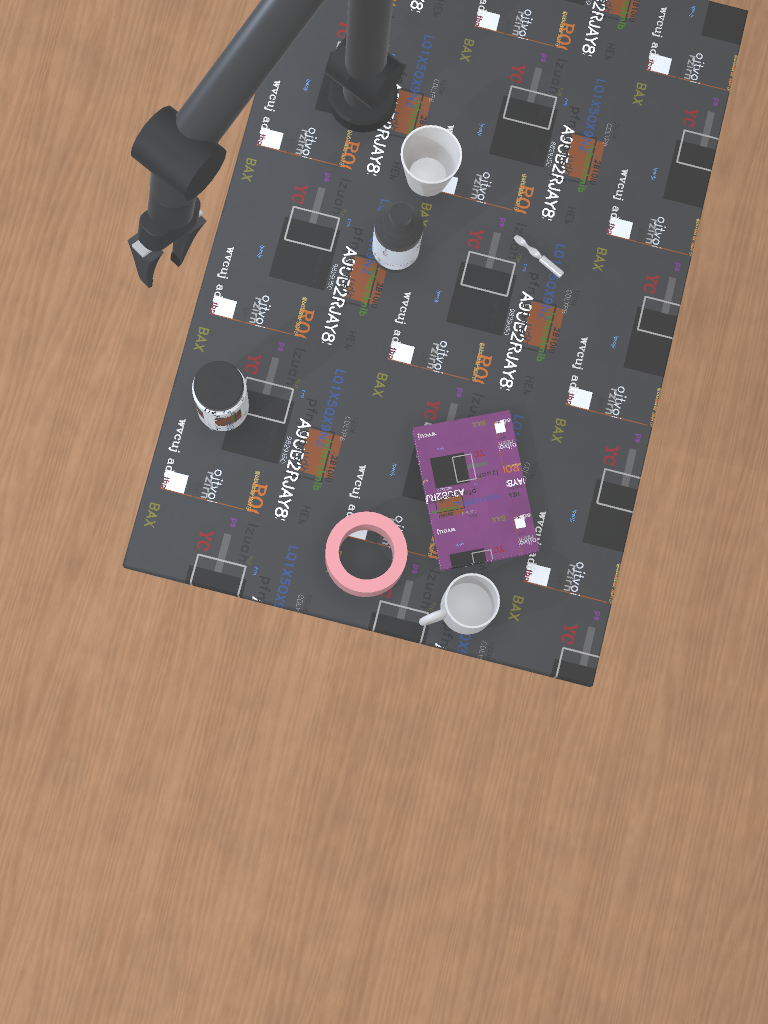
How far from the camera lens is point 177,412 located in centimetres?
250.4

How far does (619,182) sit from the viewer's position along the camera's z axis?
2590mm

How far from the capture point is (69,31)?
3.457 metres

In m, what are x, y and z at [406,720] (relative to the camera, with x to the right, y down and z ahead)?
(0.041, 0.380, 3.256)

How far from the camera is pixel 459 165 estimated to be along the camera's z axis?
249.3 cm

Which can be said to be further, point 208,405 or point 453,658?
point 453,658

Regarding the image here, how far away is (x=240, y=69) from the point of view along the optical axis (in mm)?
2027

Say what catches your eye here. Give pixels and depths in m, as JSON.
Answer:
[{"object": "cup", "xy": [430, 159], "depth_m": 2.580}, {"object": "jar", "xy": [220, 396], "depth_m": 2.381}]

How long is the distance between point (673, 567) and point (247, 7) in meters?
1.360

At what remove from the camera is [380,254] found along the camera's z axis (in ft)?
8.199

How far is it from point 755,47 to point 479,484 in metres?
1.474

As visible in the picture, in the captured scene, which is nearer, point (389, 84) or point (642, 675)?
point (389, 84)

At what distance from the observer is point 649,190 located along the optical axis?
259.0 centimetres

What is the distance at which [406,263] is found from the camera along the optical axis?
2.518m

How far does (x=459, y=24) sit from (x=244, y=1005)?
1713mm

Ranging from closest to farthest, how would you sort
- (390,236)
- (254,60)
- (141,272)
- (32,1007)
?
(254,60) < (141,272) < (390,236) < (32,1007)

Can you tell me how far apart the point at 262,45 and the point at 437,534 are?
29.44 inches

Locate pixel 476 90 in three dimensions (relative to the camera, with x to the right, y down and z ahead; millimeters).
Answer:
(135, -614, 2605)
